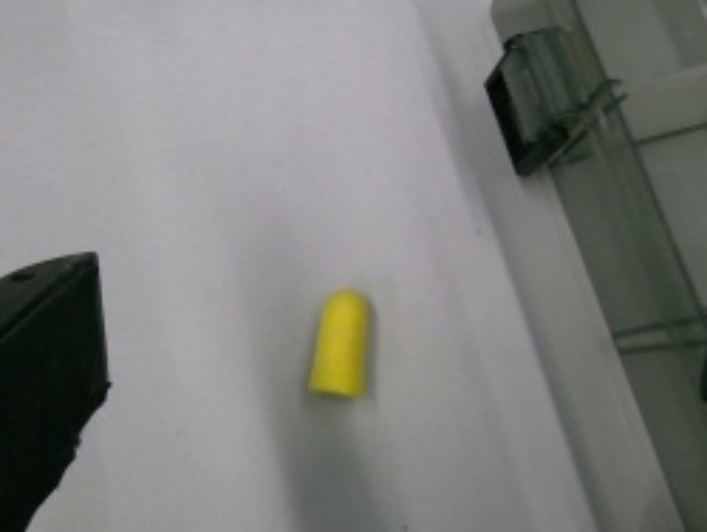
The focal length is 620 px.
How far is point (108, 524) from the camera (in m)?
0.14
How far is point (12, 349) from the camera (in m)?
0.06
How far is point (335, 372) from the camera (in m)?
0.14
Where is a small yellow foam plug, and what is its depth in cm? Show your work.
Location: (340, 343)
Endpoints: (338, 397), (344, 290)
Size in pixels = √((344 - 338)² + (397 - 290)²) = 107 px
Actual size ≈ 2.5 cm
Distance = focal length · actual size / size in pixels = 620 · 2.5 / 107 = 14.5 cm
